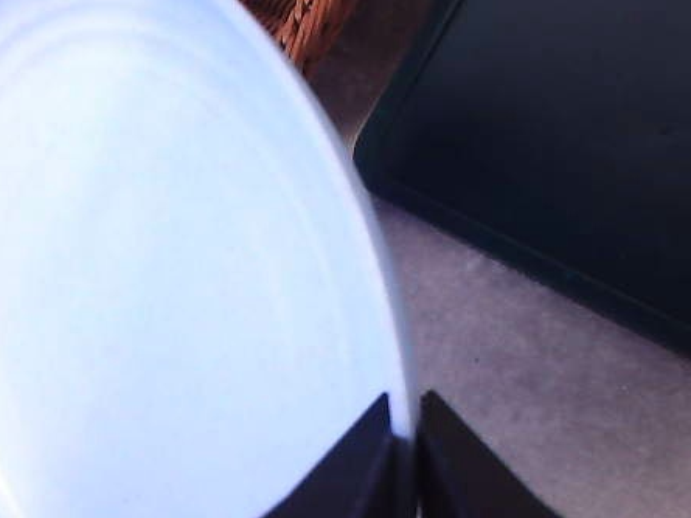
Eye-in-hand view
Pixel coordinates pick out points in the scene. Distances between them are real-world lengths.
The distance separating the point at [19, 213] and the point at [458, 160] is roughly 0.20 metres.
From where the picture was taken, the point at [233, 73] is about 0.14 metres away.
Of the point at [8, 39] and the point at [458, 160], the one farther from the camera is the point at [458, 160].
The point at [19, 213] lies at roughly 0.19 metres from the camera.
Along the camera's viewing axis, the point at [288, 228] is 0.14 metres out.
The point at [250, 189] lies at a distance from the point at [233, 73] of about 0.02 metres.
